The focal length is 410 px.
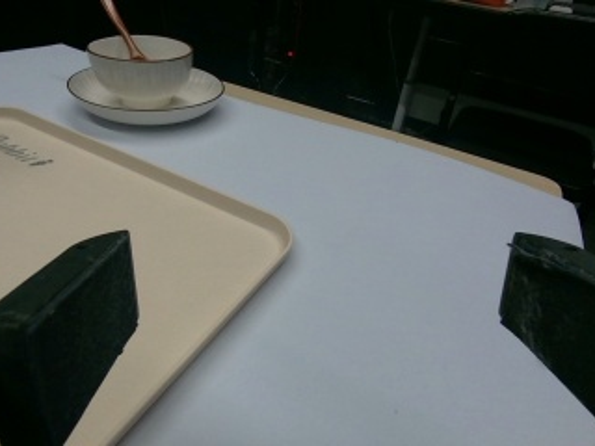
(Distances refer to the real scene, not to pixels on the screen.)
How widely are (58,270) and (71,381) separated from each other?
0.062ft

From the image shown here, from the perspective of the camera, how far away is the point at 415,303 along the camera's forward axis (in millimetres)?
279

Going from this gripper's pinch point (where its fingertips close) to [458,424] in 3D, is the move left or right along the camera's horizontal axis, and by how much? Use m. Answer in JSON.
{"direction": "right", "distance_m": 0.078}

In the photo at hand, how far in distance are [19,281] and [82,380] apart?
0.224 metres

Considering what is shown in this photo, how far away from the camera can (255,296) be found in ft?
0.869

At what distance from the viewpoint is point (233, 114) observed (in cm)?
51.2

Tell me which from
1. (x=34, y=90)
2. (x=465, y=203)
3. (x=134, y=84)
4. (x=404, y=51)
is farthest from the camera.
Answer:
(x=404, y=51)

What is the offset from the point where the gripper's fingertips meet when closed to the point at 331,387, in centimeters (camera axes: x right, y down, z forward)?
(1.3, 8.2, 10.5)

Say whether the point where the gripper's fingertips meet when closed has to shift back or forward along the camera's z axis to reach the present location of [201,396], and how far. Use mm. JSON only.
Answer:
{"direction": "forward", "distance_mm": 92}

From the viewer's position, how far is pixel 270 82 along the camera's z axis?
2.033m

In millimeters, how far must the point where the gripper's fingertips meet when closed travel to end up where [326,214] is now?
242

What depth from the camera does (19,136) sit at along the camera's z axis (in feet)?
1.298

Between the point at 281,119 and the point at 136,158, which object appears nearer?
the point at 136,158

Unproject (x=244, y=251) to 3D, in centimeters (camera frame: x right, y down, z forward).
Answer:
(-3.9, 2.1, 29.7)

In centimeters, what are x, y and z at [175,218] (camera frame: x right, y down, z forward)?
(-9.7, -0.4, 31.8)

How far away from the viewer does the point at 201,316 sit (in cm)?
24.3

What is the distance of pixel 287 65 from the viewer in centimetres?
207.1

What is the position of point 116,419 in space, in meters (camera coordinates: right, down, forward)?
(-0.086, 0.093, 0.187)

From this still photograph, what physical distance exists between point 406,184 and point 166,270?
0.837 ft

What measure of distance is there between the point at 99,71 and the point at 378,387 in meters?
0.419

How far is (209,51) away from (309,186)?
4.957 ft

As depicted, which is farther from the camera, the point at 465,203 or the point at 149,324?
the point at 465,203

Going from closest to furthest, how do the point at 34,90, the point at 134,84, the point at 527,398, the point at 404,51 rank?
the point at 527,398
the point at 134,84
the point at 34,90
the point at 404,51

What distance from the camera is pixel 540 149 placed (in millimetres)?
1126

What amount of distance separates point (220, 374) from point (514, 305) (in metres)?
0.170

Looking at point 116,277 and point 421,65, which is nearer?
point 116,277

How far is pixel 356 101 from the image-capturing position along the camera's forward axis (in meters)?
2.023
